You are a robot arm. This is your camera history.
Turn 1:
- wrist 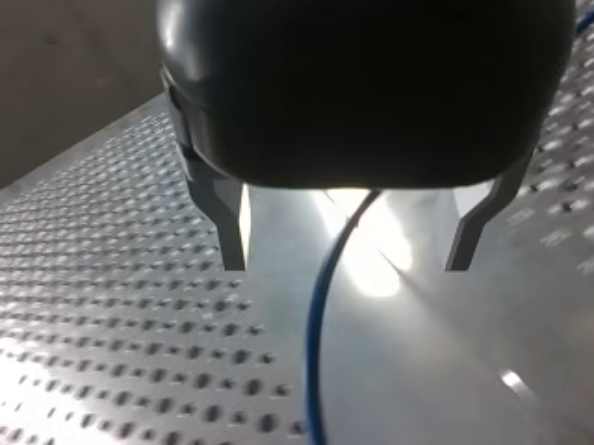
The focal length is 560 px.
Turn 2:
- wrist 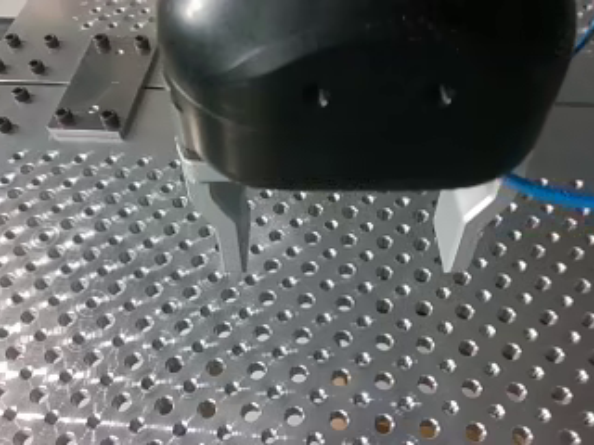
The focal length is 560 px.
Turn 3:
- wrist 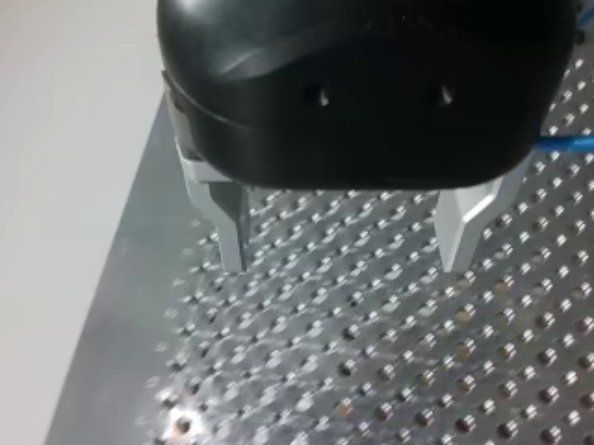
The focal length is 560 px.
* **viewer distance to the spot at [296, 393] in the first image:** 8.5 in
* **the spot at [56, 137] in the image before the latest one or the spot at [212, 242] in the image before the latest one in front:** The spot at [212, 242] in the image before the latest one
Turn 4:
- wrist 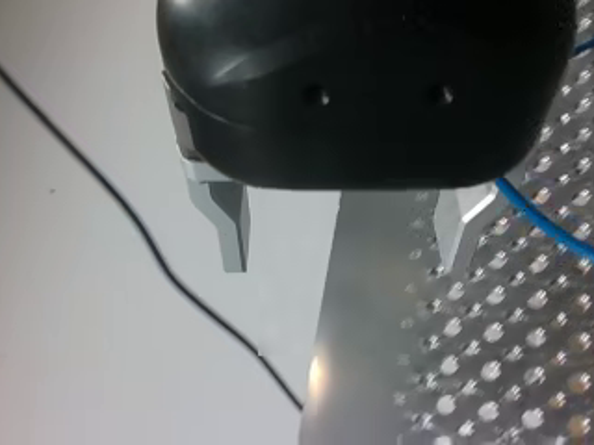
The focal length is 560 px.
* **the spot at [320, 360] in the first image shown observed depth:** 8.8 in
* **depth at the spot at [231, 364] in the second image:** 10.5 in
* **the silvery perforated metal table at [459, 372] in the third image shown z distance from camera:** 11.2 in
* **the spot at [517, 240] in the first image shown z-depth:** 8.9 in
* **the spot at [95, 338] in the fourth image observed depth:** 42.3 in
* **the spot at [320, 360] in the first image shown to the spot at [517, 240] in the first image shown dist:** 3.7 in
